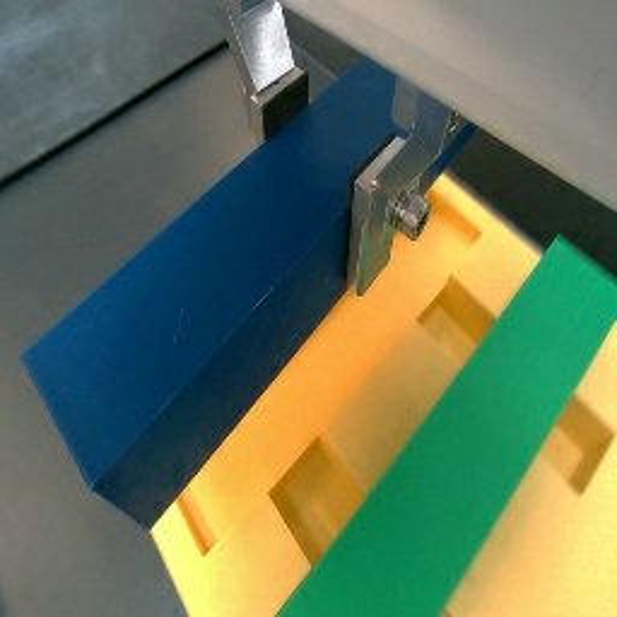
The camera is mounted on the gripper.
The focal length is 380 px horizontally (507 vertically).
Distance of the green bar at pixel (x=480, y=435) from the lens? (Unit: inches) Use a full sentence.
Measured from the camera, the green bar at pixel (x=480, y=435) is 5.9 in away.
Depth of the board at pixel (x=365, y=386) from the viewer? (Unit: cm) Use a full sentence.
The camera is separated from the board at pixel (x=365, y=386) by 18.8 cm.
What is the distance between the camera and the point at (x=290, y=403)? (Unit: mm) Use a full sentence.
From the lens, the point at (x=290, y=403) is about 197 mm away.
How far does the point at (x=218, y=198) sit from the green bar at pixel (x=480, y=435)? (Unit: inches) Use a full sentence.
The straight-line distance between the green bar at pixel (x=480, y=435) and the point at (x=218, y=198) is 4.8 in.
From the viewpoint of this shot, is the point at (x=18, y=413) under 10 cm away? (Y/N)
N.
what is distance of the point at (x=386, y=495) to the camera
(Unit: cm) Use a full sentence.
Relative to the camera, the point at (x=386, y=495) sits at a depth of 14.1 cm.
